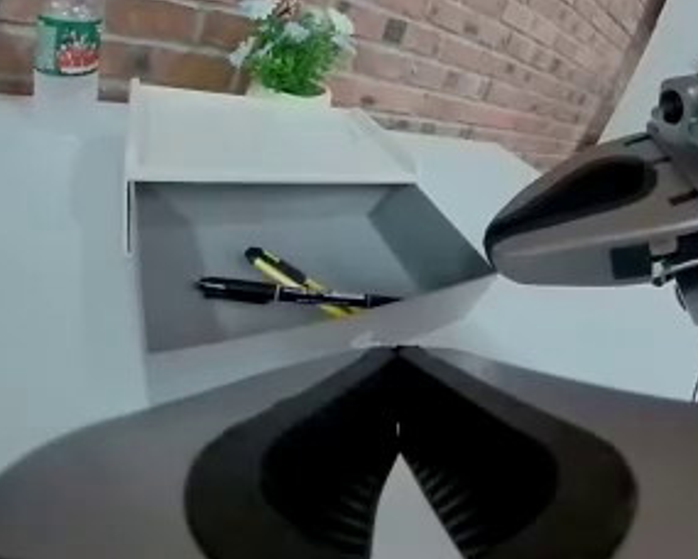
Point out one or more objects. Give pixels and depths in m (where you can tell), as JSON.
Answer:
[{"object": "potted plant", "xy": [292, 45], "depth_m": 0.348}, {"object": "box", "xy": [417, 221], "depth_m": 0.327}, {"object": "water bottle", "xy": [74, 15]}]

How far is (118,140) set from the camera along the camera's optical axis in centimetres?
34.4

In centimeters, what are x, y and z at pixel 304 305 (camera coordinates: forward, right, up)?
(26.8, -3.1, -1.8)

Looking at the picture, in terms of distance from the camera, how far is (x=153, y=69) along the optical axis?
397 millimetres

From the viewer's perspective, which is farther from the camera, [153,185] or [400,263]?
[400,263]

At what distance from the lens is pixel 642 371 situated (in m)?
0.321

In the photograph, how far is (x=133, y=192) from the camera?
8.06 inches

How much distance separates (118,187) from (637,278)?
0.374m

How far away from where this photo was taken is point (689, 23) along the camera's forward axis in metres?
0.658

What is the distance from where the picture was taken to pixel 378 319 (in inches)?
8.78

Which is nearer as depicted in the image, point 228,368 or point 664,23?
point 228,368

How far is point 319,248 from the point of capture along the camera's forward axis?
31.4 cm

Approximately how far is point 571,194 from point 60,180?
389mm

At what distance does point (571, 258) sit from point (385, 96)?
0.546 meters

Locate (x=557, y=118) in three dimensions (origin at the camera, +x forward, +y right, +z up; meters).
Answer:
(0.922, 0.624, 0.448)

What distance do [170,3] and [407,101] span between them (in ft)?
1.448

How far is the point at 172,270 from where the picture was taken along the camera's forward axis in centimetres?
24.6

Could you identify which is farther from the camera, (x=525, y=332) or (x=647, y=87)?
(x=647, y=87)
